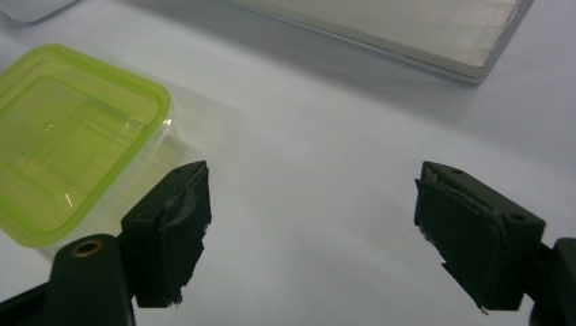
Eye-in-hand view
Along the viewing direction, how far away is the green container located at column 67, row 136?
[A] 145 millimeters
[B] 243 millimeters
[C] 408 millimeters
[B]
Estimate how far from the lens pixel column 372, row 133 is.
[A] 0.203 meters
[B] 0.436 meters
[A]
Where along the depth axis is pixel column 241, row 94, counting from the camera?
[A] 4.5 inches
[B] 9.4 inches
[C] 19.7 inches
[B]
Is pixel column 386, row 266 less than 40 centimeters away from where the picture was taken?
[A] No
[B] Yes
[B]
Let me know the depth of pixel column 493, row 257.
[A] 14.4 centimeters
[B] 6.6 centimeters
[B]
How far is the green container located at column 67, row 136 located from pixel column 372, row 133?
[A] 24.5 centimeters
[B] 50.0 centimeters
[A]
